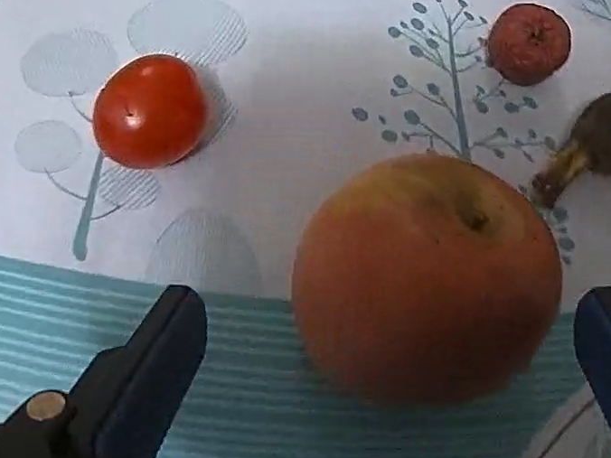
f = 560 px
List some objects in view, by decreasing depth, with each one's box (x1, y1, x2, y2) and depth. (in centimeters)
red cherry tomato: [92, 54, 209, 169]; 14.8 cm
red apple: [292, 154, 562, 405]; 11.6 cm

